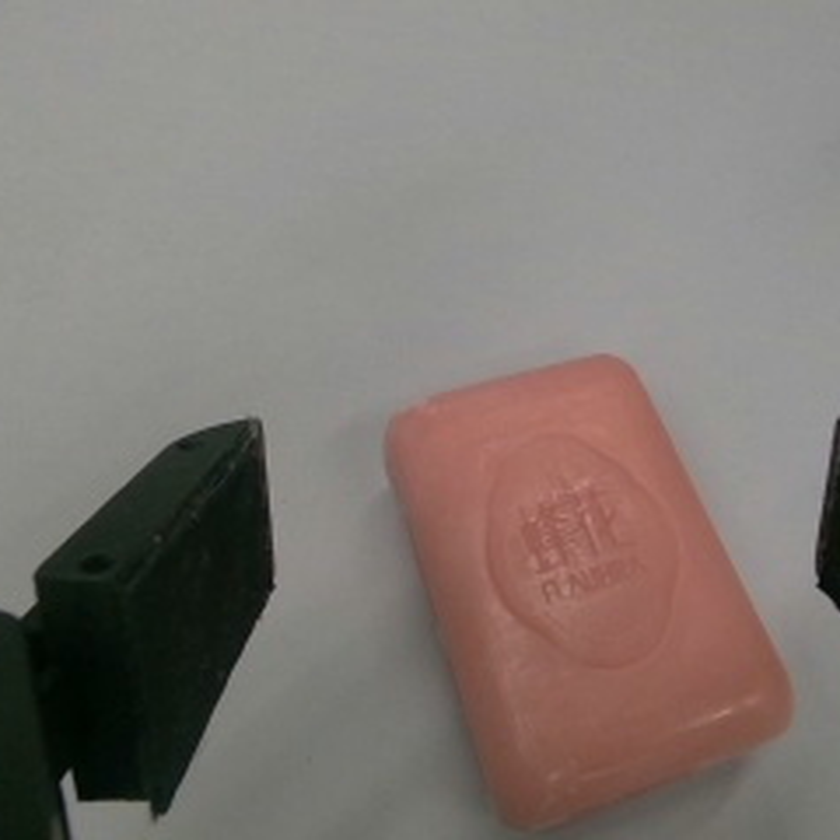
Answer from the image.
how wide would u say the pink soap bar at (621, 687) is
It measures about 2.0 inches.

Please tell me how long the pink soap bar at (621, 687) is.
I'd put the pink soap bar at (621, 687) at 2.9 inches.

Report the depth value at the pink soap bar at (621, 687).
About 4.7 inches.

